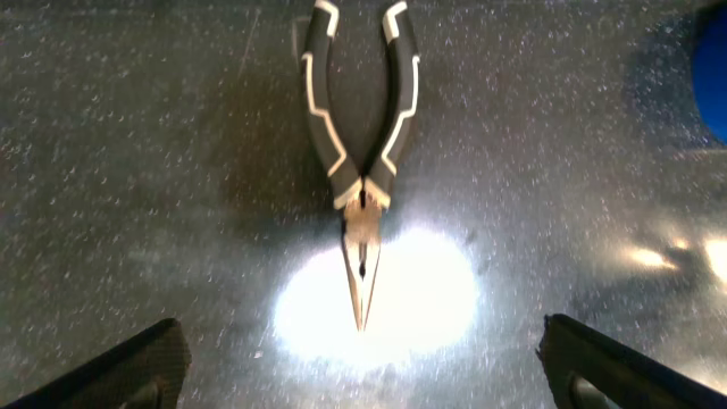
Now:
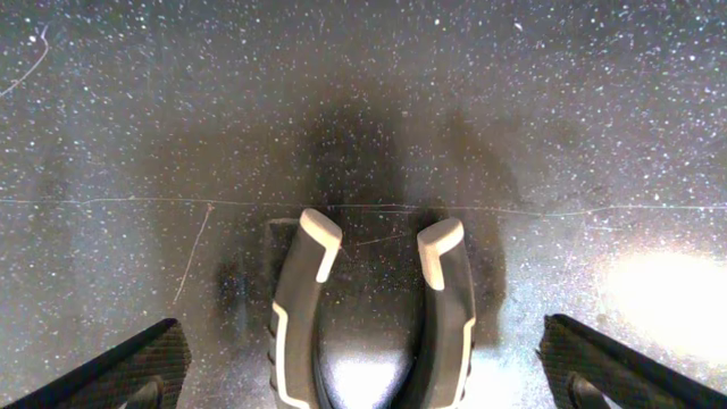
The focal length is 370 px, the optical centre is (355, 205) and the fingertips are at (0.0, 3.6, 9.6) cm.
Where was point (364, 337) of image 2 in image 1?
[356, 101]
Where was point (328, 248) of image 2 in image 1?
[332, 13]
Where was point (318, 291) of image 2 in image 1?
[328, 42]
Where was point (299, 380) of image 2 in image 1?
[322, 95]
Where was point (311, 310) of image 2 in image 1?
[325, 56]
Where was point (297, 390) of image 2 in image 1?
[321, 102]
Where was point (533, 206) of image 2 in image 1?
[449, 5]
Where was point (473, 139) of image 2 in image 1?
out of view
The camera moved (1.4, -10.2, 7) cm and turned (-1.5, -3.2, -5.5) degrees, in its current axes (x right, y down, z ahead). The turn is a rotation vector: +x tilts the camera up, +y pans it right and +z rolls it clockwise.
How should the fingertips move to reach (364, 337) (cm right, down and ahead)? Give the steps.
Same point in image 1: (356, 101)
Lens distortion: small
With the camera's turn undone = (356, 101) rotated by (1.5, 3.2, 5.5) degrees = (387, 92)
Shift in y = 92 - 337 = -245 px
Pixels from centre = 92 - 205 = -113 px
Depth = (focal length * move down - pixels from centre * move ahead) / shift = (370 * (-10.2) - (-113) * 7) / (-245) = (-3774 - (-791)) / (-245) = -2983 / (-245) = 12.2 cm
Right of the camera = (x - centre x) * depth / focal length = (364 - 355) * 12.2 / 370 = 0.3 cm
Down from the camera = (y - centre y) * depth / focal length = (337 - 205) * 12.2 / 370 = 4.4 cm
Offset = (right, down, depth) - fingertips = (0.3, 4.4, 12.2) - (0.0, 3.6, 9.6) = (0.3, 0.8, 2.6) cm
Is that point where the fingertips would close? no
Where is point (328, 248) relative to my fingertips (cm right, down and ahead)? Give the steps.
Same point in image 1: (332, 13)
Lens distortion: small
With the camera's turn undone = (332, 13) rotated by (1.5, 3.2, 5.5) degrees = (372, 0)
Shift in y = 0 - 248 = -248 px
Pixels from centre = 0 - 205 = -205 px
Depth = (focal length * move down - pixels from centre * move ahead) / shift = (370 * (-10.2) - (-205) * 7) / (-248) = (-3774 - (-1435)) / (-248) = -2339 / (-248) = 9.4 cm
Right of the camera = (x - centre x) * depth / focal length = (328 - 355) * 9.4 / 370 = -0.7 cm
Down from the camera = (y - centre y) * depth / focal length = (248 - 205) * 9.4 / 370 = 1.1 cm
Offset = (right, down, depth) - fingertips = (-0.7, 1.1, 9.4) - (0.0, 3.6, 9.6) = (-0.7, -2.5, -0.2) cm
Is that point where the fingertips would close? no
